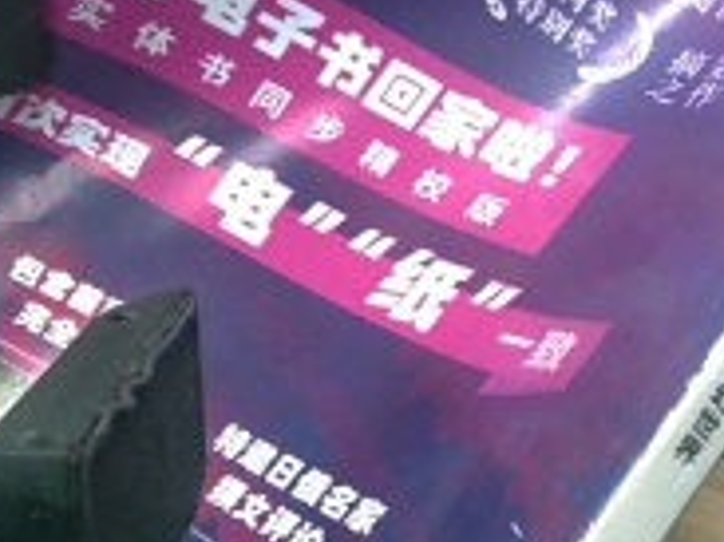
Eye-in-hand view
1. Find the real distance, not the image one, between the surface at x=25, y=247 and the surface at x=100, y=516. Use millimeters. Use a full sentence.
The straight-line distance between the surface at x=25, y=247 and the surface at x=100, y=516 is 81 mm.
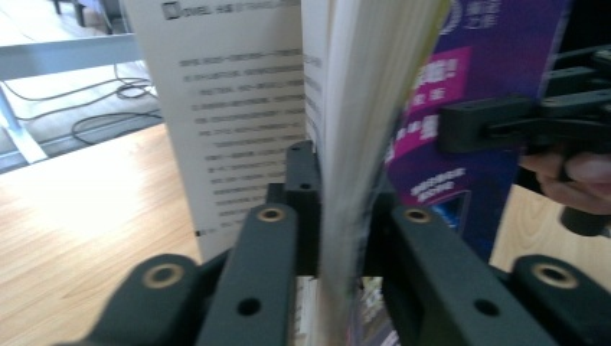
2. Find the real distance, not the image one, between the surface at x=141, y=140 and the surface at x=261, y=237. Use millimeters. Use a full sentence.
The straight-line distance between the surface at x=141, y=140 and the surface at x=261, y=237 is 436 mm.
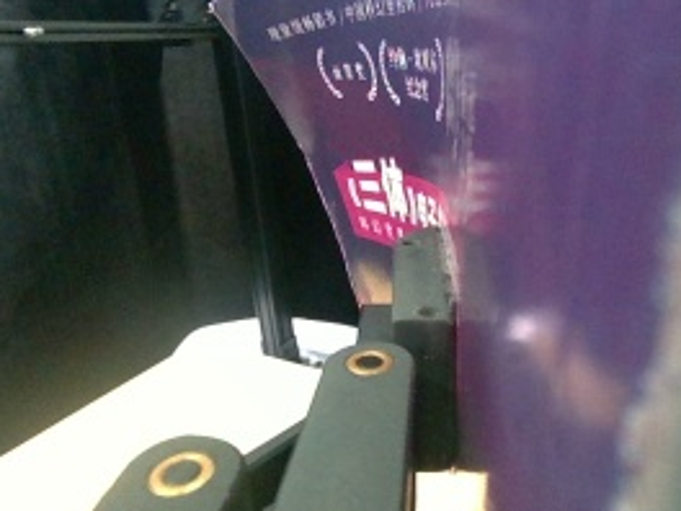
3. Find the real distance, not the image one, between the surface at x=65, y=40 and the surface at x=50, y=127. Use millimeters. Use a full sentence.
The straight-line distance between the surface at x=65, y=40 and the surface at x=50, y=127 is 189 mm.
